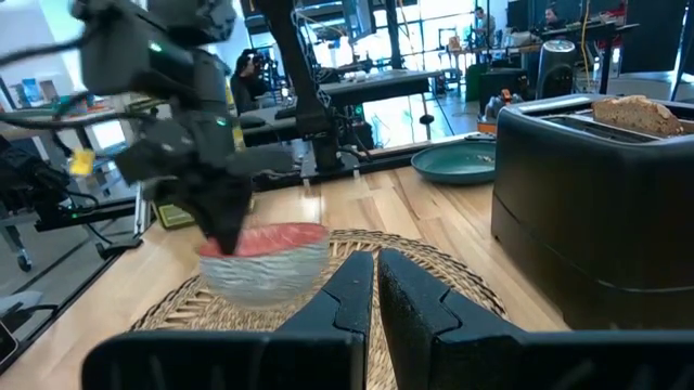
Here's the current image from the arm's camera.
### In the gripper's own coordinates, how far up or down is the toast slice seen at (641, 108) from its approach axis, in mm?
up 26 mm

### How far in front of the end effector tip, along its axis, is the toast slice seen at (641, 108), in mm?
181 mm

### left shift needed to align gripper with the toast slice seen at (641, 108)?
no

